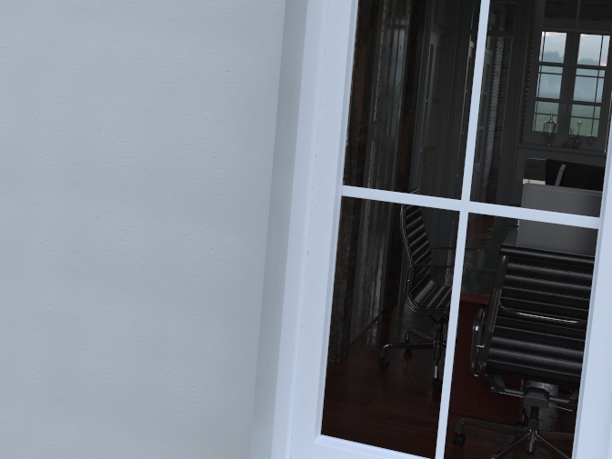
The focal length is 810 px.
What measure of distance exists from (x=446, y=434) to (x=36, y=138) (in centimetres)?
259

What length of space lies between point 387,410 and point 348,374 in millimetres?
488

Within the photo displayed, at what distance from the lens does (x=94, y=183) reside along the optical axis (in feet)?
6.80

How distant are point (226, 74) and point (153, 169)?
1.01ft

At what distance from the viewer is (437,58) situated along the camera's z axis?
667cm

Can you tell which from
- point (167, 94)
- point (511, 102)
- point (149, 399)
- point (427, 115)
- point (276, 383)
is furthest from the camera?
point (511, 102)

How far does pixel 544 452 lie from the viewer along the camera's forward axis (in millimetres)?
3815

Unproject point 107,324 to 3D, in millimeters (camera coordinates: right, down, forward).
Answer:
(-506, 241, 2122)

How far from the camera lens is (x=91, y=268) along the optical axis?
2.11 metres

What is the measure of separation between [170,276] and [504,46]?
933 centimetres

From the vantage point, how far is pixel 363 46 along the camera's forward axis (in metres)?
4.42

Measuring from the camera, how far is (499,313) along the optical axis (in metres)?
3.42

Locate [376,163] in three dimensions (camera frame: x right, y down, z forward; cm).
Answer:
(45, -42, 510)

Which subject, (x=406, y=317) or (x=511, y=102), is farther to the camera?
(x=511, y=102)

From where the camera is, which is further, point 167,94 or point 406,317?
point 406,317

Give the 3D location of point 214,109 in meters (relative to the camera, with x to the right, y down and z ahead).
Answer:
(-0.22, -0.29, 1.93)

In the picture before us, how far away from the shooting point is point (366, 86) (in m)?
4.51

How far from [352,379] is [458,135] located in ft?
10.8

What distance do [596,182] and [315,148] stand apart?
400cm

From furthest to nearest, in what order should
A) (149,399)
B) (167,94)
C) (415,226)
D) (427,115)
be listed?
(427,115), (415,226), (149,399), (167,94)

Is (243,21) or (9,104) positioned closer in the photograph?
(243,21)

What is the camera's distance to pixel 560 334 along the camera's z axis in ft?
11.1

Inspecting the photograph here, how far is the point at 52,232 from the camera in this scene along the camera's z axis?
2.14 metres
